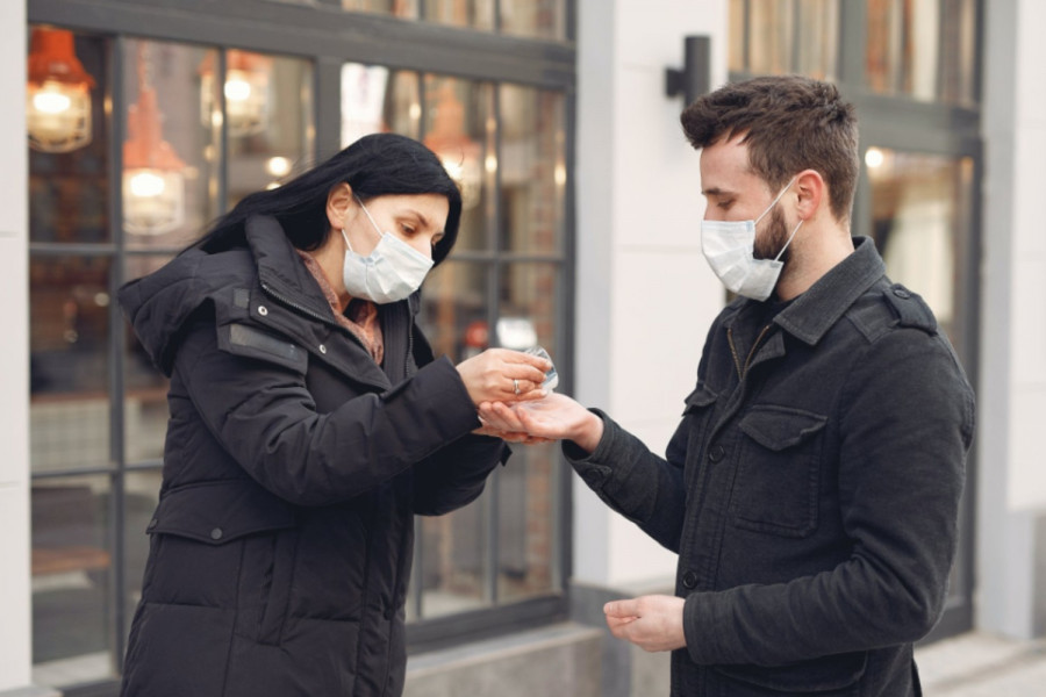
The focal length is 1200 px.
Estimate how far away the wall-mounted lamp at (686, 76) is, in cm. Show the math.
Opposite edges: (687, 35), (687, 105)
Actual size ≈ 27.3 cm
Size in the image = 105 - 35 = 70 px
Distance = focal length · actual size / size in the image = 1200 · 27.3 / 70 = 468.0 cm
